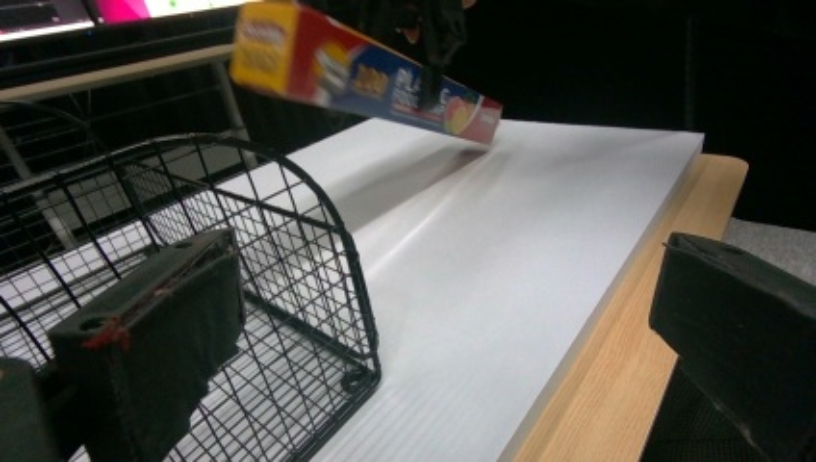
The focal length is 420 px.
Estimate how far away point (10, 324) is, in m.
0.348
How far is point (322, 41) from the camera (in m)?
0.275
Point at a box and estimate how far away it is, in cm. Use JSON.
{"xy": [306, 62], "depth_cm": 27.0}
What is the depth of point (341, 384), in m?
0.238
